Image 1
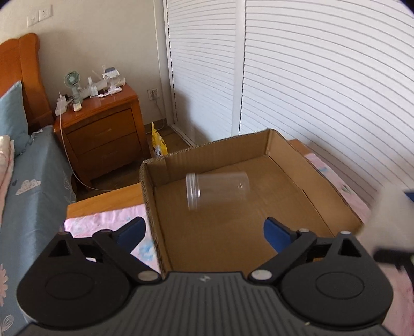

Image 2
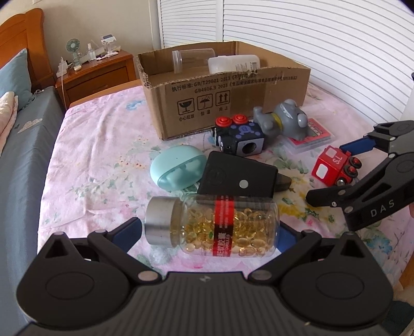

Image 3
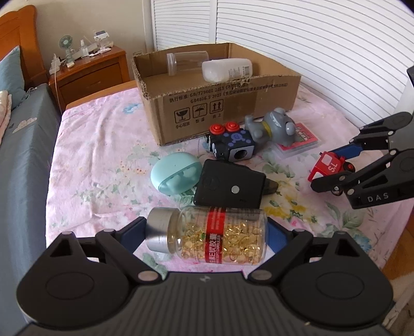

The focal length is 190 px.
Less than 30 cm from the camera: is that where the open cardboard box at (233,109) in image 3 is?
Yes

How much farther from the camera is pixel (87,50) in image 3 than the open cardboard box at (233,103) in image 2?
61 cm

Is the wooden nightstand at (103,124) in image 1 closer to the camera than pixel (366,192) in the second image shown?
No

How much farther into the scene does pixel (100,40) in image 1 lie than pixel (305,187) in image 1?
Around 55 cm

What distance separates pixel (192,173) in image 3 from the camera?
Around 21 cm

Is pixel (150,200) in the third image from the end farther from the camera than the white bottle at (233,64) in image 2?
No

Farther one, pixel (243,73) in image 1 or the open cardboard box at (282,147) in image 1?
Pixel (243,73) in image 1

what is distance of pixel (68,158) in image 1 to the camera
Around 82 cm

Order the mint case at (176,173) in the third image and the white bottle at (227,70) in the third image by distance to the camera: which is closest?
The mint case

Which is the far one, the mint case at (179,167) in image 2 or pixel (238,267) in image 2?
The mint case at (179,167) in image 2

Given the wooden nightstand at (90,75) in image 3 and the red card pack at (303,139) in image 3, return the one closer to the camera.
The red card pack

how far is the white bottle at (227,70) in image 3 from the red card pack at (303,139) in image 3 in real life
Around 18 cm

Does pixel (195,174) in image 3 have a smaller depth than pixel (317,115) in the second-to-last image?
Yes

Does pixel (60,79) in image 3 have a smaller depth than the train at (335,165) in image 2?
No

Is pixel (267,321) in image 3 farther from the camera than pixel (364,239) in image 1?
No

